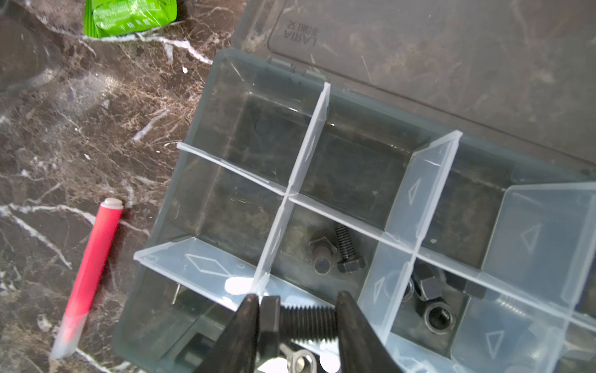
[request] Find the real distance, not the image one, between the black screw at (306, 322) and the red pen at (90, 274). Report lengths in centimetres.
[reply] Taking depth into account, the black screw and the red pen are 20.6 centimetres apart.
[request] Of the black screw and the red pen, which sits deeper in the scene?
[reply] Comparing the black screw with the red pen, the object at greater depth is the red pen.
